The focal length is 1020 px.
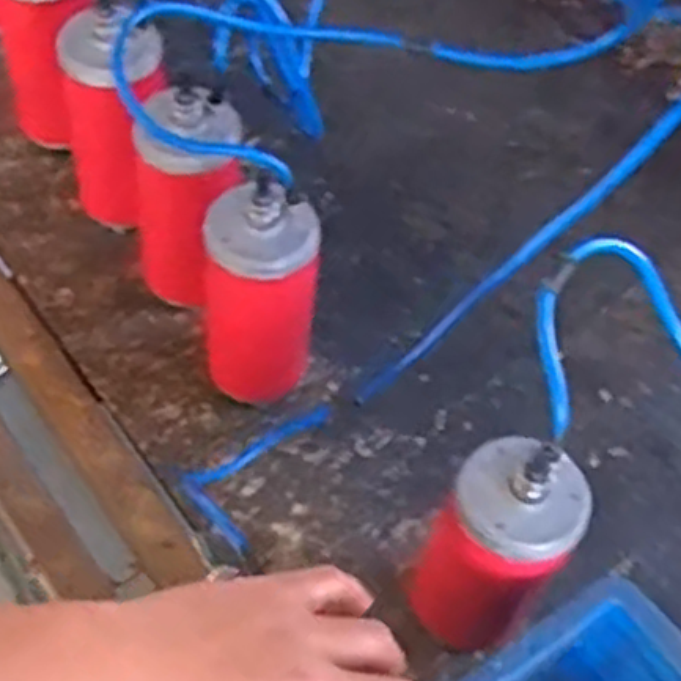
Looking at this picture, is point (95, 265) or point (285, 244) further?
point (95, 265)

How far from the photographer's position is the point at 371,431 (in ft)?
2.552

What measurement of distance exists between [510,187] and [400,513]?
0.363 m

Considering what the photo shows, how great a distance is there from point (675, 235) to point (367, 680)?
2.043 ft

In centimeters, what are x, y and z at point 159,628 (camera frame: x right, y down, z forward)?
(-7.6, 12.1, 41.5)

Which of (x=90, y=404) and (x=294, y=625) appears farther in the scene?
(x=90, y=404)

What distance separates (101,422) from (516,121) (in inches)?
19.80

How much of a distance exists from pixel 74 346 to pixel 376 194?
0.307 metres

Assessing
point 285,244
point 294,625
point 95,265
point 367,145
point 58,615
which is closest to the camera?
point 58,615

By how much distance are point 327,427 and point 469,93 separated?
396 millimetres

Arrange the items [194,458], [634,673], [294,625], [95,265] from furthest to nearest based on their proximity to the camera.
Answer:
1. [95,265]
2. [194,458]
3. [634,673]
4. [294,625]

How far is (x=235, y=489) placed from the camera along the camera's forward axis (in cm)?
73.8

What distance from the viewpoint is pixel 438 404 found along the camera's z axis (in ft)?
2.625

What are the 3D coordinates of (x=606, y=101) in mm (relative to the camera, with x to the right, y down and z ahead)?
(251, -224, 1012)

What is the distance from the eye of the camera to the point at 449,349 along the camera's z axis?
0.823m

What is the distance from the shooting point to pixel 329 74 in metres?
0.964

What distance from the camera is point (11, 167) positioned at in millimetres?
891

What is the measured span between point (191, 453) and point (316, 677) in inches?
13.93

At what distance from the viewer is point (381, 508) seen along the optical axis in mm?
744

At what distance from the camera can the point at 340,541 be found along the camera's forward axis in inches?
28.60

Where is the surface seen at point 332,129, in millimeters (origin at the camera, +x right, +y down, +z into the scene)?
(-9, -189, 946)

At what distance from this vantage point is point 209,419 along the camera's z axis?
0.774 m

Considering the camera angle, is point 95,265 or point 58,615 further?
point 95,265
